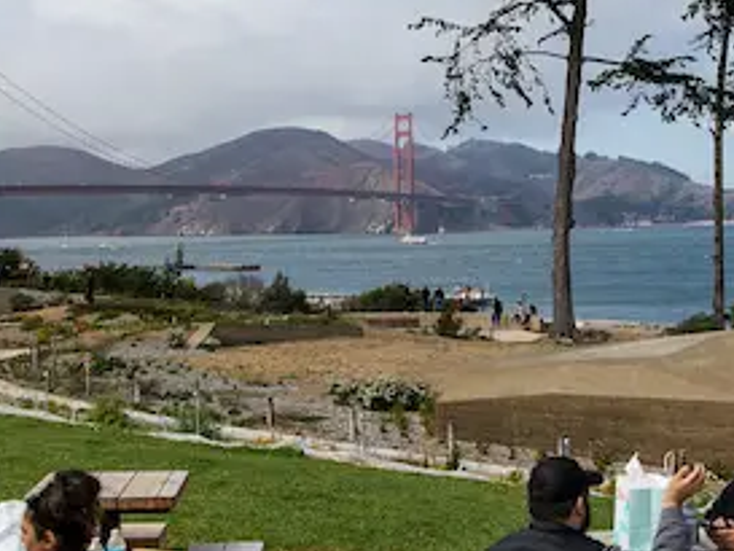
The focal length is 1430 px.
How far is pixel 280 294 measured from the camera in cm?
4038

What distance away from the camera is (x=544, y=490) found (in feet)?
12.6

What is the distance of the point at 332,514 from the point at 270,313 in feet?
94.5

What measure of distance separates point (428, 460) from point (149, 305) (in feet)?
79.2

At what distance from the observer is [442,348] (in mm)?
26574

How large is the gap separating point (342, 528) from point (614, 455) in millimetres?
5482

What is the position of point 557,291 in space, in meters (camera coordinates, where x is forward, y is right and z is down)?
(25.70, 3.45, 0.29)

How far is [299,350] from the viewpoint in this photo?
2698 cm

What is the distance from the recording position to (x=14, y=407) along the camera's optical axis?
1627 cm

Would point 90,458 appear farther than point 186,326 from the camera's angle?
No

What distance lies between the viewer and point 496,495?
32.7 feet

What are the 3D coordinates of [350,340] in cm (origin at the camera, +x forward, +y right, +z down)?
(2867, -32, 130)

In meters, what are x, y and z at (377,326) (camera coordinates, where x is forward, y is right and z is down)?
(33.95, 0.26, 1.22)

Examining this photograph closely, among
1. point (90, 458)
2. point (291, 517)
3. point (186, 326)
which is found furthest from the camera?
point (186, 326)

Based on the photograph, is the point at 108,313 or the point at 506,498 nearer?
the point at 506,498

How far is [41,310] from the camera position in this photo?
120ft

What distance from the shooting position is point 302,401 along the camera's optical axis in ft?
66.1

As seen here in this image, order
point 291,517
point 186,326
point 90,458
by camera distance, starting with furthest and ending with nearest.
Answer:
point 186,326 → point 90,458 → point 291,517

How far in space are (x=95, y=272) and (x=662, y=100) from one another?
21.5m

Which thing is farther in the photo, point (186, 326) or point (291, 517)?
point (186, 326)

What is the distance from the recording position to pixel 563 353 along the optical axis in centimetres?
1490

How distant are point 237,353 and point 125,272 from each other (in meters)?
16.6

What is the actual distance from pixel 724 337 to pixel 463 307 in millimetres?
28752
